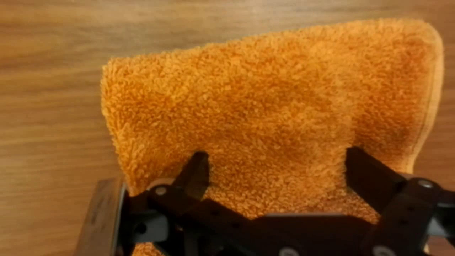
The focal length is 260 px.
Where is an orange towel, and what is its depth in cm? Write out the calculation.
Pixel: (271, 99)
Endpoints: (112, 137), (434, 116)
Apparent span = √((434 - 112)² + (137 - 116)²) = 323 px
True span ≈ 19.2 cm
Depth = focal length × true span / apparent span = 260 × 19.2 / 323 = 15.5 cm
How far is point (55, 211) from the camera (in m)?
0.17
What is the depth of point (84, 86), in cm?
15.5
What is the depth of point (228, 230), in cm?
8.1
